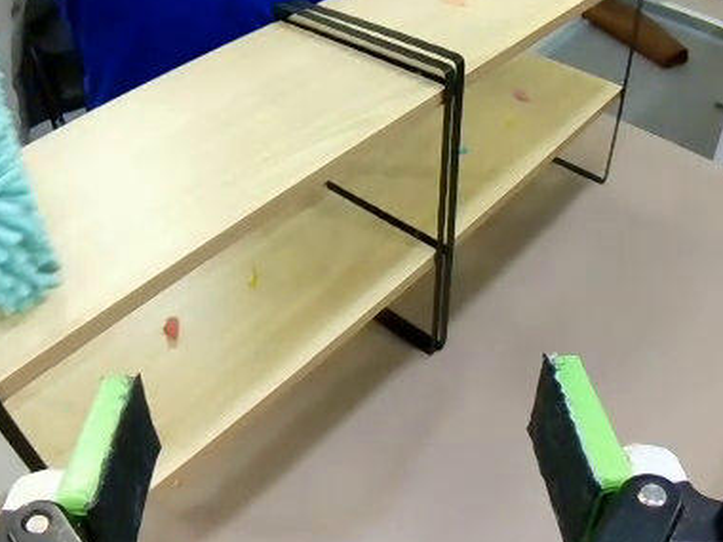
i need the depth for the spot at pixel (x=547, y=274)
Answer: 84.7 cm
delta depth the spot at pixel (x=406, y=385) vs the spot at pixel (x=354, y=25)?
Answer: 16.7 cm
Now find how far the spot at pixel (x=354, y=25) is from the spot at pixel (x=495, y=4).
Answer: 16.3 cm
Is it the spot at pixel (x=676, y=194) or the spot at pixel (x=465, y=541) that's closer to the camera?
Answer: The spot at pixel (x=465, y=541)
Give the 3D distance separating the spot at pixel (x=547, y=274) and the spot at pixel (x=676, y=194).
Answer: 27.8 cm
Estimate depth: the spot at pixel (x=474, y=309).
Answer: 81.1 cm
